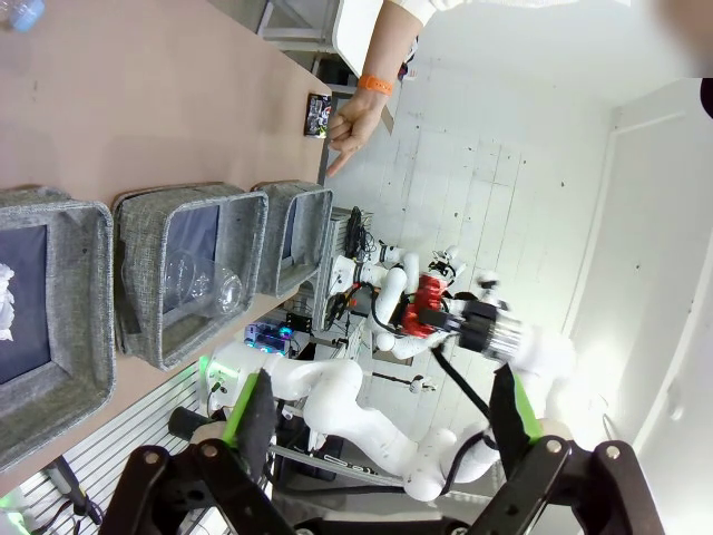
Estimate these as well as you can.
Query: Give me the depth of the surface at column 417, row 79.
(1) 3234mm
(2) 1834mm
Result: (1)
Query: Please verify whether the lens is less than 1000mm from the surface at column 557, row 360.
(1) Yes
(2) No
Result: (1)
Query: Give me the depth of the surface at column 505, row 269.
(1) 11717mm
(2) 6363mm
(3) 21577mm
(4) 3455mm
Result: (4)
Query: Which is farther out, the surface at column 672, row 230 or the surface at column 197, row 52?
(1) the surface at column 197, row 52
(2) the surface at column 672, row 230
Result: (2)
Query: I want to know how far the surface at column 150, row 430 is from the camera.
(1) 1512mm
(2) 802mm
Result: (2)
Query: Can you tell how far the surface at column 226, row 472 is from the camera?
(1) 183mm
(2) 89mm
(3) 376mm
Result: (2)
Query: Give an estimate of the distance between the surface at column 672, row 230 and the surface at column 150, row 430.
(1) 10449mm
(2) 2716mm
(3) 5327mm
Result: (2)
